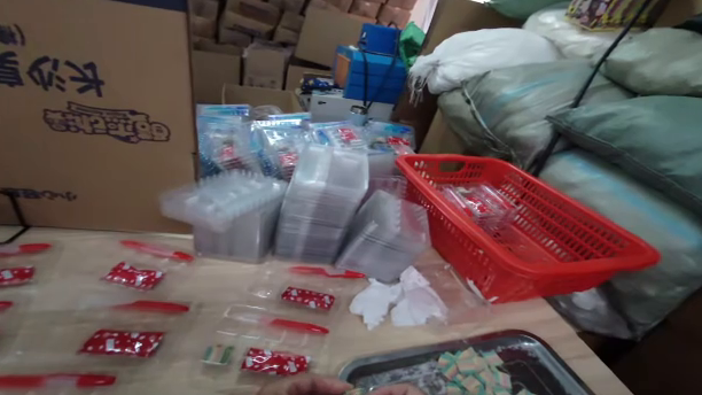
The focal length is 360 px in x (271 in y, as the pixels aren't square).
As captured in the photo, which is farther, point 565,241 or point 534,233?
point 534,233

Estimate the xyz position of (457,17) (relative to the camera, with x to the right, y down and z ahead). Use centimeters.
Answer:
(38.4, -85.9, 124.1)

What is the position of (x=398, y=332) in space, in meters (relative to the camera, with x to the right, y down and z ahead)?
(0.067, 0.245, 0.513)

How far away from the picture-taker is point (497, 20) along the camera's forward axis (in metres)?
1.197

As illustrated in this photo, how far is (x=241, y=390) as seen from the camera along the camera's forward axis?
16.69 inches

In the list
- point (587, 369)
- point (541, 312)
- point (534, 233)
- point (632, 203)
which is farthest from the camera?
point (534, 233)

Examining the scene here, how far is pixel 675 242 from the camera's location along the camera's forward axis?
61.4cm

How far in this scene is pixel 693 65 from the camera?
66.8cm

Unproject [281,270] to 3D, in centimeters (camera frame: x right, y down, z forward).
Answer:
(-11.0, 15.5, 60.4)

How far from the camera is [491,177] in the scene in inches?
35.05

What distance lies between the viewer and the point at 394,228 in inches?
21.62

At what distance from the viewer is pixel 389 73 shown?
166.9 cm

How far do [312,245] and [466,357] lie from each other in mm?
302

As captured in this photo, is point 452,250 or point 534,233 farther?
point 534,233

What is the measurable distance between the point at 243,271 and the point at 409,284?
0.263m

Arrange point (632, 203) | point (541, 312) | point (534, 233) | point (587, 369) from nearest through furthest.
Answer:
1. point (587, 369)
2. point (541, 312)
3. point (632, 203)
4. point (534, 233)

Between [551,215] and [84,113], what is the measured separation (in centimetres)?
85.1

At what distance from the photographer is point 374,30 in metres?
1.662

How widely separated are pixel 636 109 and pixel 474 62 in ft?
1.837

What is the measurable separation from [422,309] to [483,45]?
1058 millimetres

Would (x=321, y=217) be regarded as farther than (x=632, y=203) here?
No

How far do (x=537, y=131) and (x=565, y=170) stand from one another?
138 mm

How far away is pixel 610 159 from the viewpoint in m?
0.747
